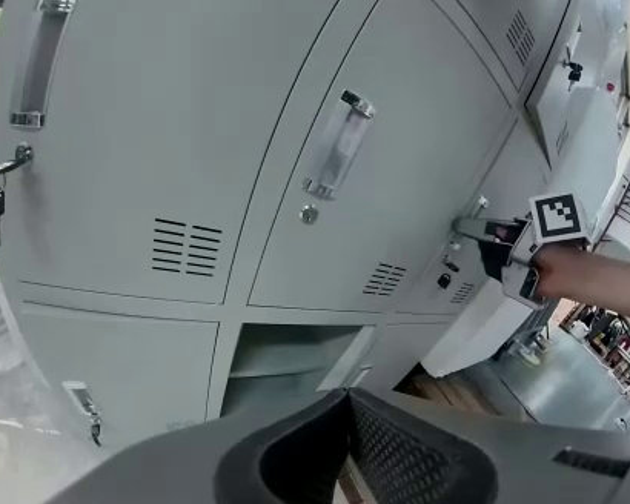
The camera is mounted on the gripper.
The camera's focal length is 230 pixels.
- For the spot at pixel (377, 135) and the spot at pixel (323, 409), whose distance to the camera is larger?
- The spot at pixel (377, 135).
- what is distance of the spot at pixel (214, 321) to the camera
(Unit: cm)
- About 29.1 centimetres.
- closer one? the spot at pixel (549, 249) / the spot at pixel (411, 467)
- The spot at pixel (411, 467).
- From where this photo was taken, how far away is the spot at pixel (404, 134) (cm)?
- About 24.5 centimetres.
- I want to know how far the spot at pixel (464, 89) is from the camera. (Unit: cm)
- About 23.0 centimetres.
